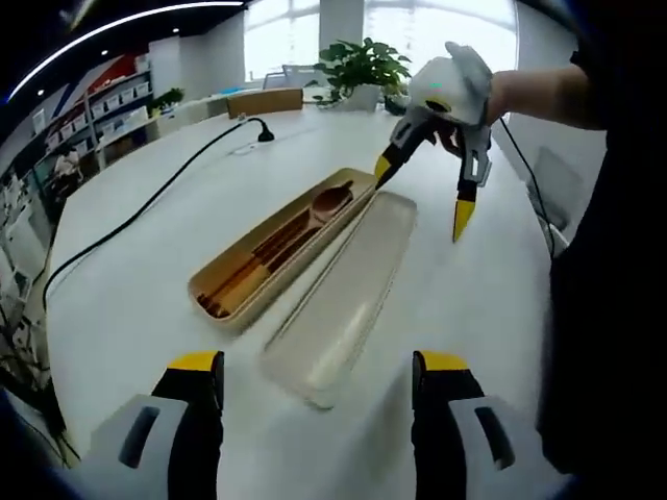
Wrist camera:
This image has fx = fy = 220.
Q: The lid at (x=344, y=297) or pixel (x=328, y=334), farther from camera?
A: The lid at (x=344, y=297), I'd say.
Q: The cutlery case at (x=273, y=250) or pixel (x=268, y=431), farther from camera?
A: The cutlery case at (x=273, y=250), I'd say.
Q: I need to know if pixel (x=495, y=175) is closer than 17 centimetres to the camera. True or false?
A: False.
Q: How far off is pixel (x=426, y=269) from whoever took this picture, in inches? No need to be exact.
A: The depth is 7 inches.
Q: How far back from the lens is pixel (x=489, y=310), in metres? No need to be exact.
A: Pixel (x=489, y=310) sits about 0.15 metres away.
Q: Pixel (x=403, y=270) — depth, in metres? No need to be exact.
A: 0.18 metres or so.
